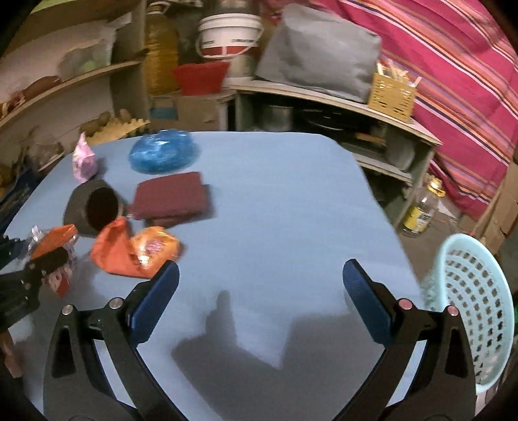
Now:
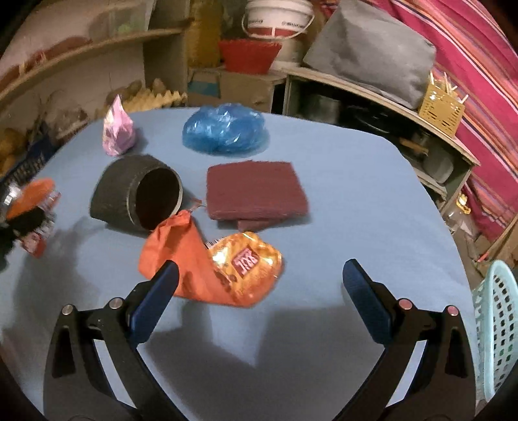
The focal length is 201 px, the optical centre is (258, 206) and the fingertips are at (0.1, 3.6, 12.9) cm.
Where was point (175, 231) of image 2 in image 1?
[114, 231]
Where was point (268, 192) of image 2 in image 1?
[174, 196]
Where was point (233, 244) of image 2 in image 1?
[146, 235]
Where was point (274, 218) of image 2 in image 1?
[178, 215]
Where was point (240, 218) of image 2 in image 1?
[154, 217]
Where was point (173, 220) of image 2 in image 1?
[113, 223]
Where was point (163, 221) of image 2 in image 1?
[108, 224]
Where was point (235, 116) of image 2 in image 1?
[165, 140]
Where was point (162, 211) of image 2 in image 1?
[109, 218]
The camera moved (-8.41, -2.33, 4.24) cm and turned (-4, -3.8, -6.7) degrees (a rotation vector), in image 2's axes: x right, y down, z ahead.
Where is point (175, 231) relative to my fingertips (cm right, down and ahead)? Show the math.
Same point in image 1: (114, 231)
Lens distortion: too large to triangulate
Depth ≈ 14.6 cm
Right of the camera ≈ -6.4 cm
Down from the camera ≈ 2.0 cm
Offset = (right, down, depth) − fingertips = (-6.4, 2.0, 14.6) − (0.1, 3.6, 12.9) = (-6.5, -1.6, 1.7) cm
Between the fingers? no
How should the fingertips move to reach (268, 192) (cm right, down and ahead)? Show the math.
Same point in image 1: (174, 196)
Lens distortion: too large to triangulate
Depth ≈ 17.0 cm
Right of the camera = (x − centre x) × depth ÷ focal length = (268 − 258) × 17.0 ÷ 201 = 0.8 cm
Down from the camera = (y − centre y) × depth ÷ focal length = (192 − 206) × 17.0 ÷ 201 = -1.2 cm
Offset = (right, down, depth) − fingertips = (0.8, -1.2, 17.0) − (0.1, 3.6, 12.9) = (0.7, -4.8, 4.1) cm
Between the fingers? no
